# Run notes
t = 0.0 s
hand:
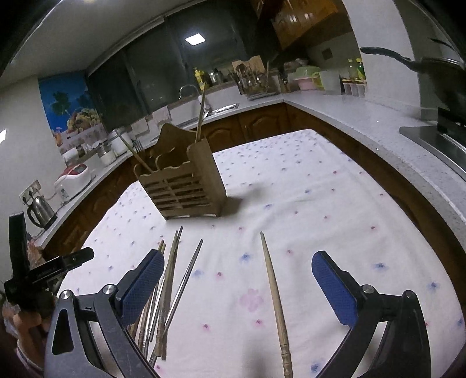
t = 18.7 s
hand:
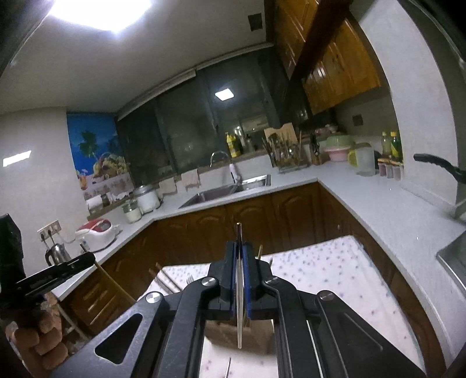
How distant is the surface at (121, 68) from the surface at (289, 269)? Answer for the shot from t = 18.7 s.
Best guess: 2.043 meters.
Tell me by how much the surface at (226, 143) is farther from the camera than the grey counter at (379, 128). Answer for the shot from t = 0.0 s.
Looks like 1.003 meters.
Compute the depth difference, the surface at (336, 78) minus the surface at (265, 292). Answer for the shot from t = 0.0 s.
Around 0.564 meters deeper.
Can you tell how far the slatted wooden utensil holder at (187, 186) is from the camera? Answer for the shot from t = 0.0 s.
Looks like 0.302 meters.
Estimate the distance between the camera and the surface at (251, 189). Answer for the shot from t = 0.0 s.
Somewhere near 0.364 meters.
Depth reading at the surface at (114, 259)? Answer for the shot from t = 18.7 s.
Close to 0.989 meters.
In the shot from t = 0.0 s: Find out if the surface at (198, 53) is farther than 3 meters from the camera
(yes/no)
no
